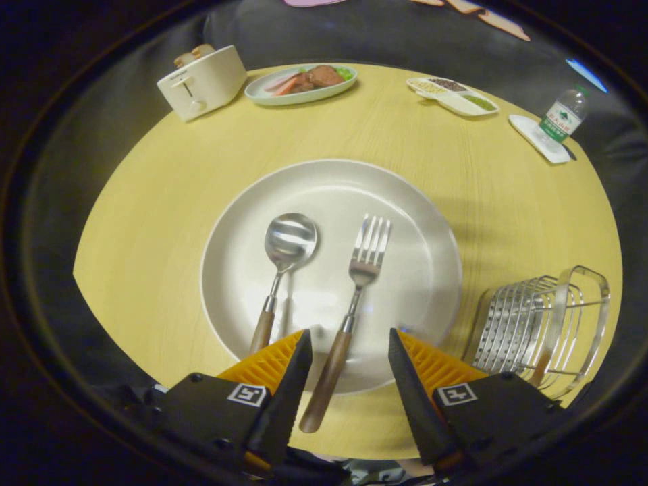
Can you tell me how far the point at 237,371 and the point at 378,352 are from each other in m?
0.105

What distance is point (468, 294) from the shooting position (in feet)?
0.518

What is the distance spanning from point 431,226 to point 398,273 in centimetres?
5.3

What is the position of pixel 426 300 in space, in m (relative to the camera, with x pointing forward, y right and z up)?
(0.153, 0.079, -0.052)

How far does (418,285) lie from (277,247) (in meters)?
0.119

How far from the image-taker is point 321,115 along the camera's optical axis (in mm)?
260

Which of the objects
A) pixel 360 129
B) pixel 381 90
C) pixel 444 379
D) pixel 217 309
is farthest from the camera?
pixel 381 90

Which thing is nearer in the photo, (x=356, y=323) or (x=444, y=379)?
(x=444, y=379)

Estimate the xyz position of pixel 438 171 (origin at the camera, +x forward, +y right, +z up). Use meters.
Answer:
(0.204, 0.120, 0.091)

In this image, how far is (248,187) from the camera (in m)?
0.186

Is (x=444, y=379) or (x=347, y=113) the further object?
(x=347, y=113)

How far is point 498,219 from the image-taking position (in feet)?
0.578

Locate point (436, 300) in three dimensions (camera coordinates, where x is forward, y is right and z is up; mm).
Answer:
(147, 85, -50)

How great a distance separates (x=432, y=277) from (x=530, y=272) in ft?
0.409

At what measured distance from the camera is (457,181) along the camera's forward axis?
19.7 cm

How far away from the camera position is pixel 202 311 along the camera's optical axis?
187 mm

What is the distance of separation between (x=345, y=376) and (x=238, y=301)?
0.110m

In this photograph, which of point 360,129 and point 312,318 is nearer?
point 312,318

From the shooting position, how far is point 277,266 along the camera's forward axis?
17.9 centimetres

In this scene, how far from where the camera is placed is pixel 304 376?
0.111m

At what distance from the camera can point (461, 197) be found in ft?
0.624

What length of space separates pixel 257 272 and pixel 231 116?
0.321 m

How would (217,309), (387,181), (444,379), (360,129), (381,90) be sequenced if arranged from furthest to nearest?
(381,90) → (360,129) → (387,181) → (217,309) → (444,379)
